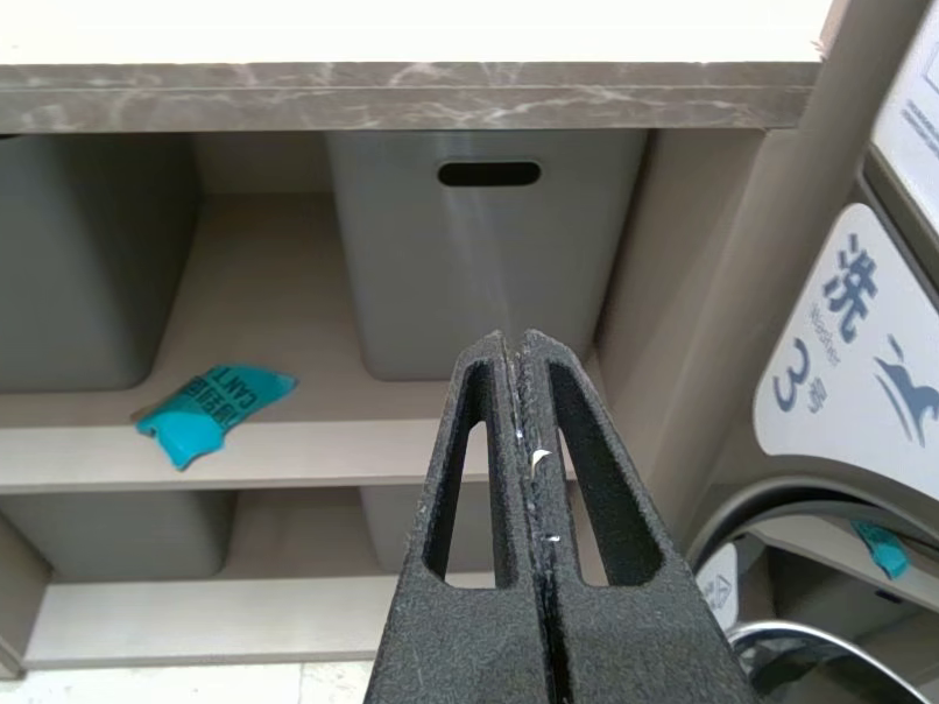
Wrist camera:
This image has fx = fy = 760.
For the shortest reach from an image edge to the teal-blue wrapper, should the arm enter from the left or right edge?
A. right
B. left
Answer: B. left
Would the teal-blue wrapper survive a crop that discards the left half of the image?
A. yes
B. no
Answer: B. no
